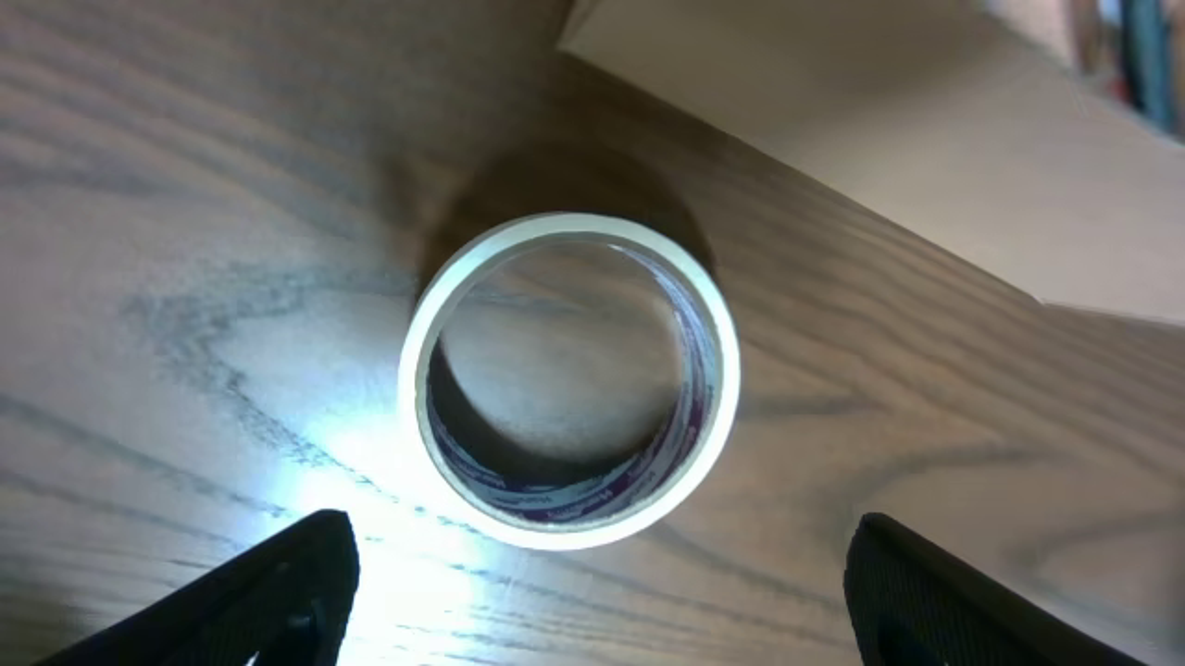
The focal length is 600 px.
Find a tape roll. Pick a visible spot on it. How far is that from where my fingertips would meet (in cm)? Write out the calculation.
Where the fingertips would meet: at (591, 546), depth ≈ 9.5 cm
Tape roll: at (582, 515), depth ≈ 16.9 cm
Forward = object depth - fingertip depth = 16.9 - 9.5 = 7.4 cm
Right of the fingertips ≈ -0.3 cm
Down from the fingertips ≈ 1.7 cm
Distance = √(forward² + right² + down²) = √(7.4² + (-0.3)² + 1.7²) = 7.6 cm
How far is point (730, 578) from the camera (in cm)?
20.9
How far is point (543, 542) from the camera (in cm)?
16.3
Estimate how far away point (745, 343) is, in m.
0.190
